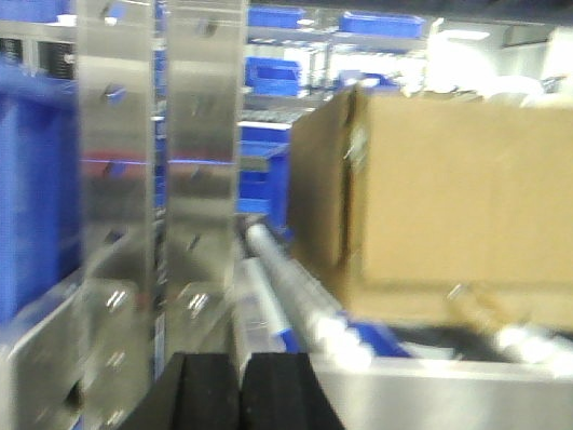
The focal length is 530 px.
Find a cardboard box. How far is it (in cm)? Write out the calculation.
Position in the image: (419, 197)
Edges: (435, 322), (444, 102)
Size in the image = √((444 − 435)² + (322 − 102)²) = 220 px
Physical size ≈ 17.6 cm
Depth = focal length × physical size / size in the image = 530 × 17.6 / 220 = 42.4 cm
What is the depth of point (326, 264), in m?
0.497
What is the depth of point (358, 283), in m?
0.435
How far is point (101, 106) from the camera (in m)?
0.341
